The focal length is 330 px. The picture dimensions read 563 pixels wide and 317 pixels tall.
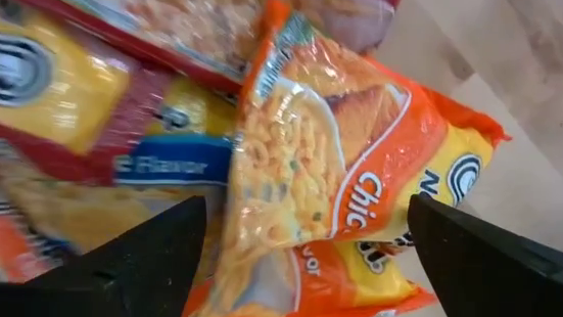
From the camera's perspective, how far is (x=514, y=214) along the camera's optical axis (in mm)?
169

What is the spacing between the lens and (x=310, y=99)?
0.11m

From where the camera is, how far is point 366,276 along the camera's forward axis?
0.12 meters

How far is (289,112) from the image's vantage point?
0.10 m

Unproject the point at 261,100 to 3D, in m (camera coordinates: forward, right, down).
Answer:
(0.101, -0.006, -0.017)

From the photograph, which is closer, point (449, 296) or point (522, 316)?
point (522, 316)

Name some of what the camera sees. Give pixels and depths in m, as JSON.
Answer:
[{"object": "orange chicken packet", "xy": [337, 179], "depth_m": 0.106}]

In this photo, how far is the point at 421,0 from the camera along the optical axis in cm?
15.0

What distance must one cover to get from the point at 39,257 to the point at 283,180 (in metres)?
0.11

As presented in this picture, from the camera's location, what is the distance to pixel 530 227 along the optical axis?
0.17m

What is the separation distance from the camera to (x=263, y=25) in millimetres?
118

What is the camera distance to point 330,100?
0.11 metres

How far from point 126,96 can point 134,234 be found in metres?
0.05

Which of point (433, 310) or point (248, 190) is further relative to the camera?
point (433, 310)

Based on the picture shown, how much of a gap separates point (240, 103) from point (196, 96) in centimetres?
2.9

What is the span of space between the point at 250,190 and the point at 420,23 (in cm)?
11.6

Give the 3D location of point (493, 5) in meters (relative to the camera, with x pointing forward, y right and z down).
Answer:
(0.151, 0.097, -0.070)

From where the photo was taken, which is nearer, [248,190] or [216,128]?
[248,190]
